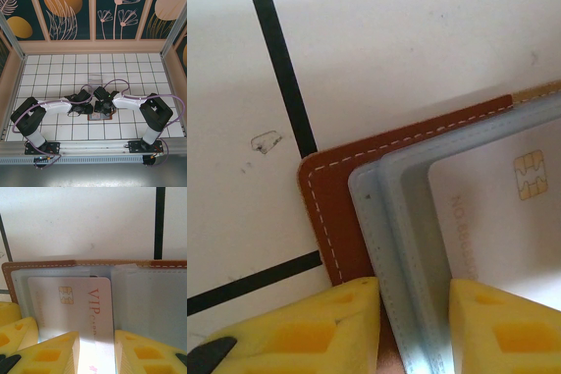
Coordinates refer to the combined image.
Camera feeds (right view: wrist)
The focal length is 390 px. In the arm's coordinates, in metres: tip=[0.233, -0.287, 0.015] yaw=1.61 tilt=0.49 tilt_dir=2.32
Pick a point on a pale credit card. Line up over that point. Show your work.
Pale credit card: pixel (520, 202)
Going straight down, the gripper lands at: (414, 296)
Gap right in the picture ≈ 0.028 m
Gap up in the picture ≈ 0.022 m
Picture right, in the arm's axes = (cos(yaw), sin(yaw)) = (cos(1.61), sin(1.61)) = (-0.039, 0.999)
Picture up, in the arm's axes = (-sin(yaw), cos(yaw)) = (-0.999, -0.039)
Move = gap right · picture right + gap up · picture up = 0.028 · (-0.039, 0.999) + 0.022 · (-0.999, -0.039) = (-0.023, 0.027) m
Goal = tip + move = (0.233, -0.287) + (-0.023, 0.027) = (0.210, -0.260) m
Distance to move = √((-0.023)² + 0.027²) = 0.035 m
Lined up before the move (within 0.02 m)? 0.035 ≥ 0.02, so no
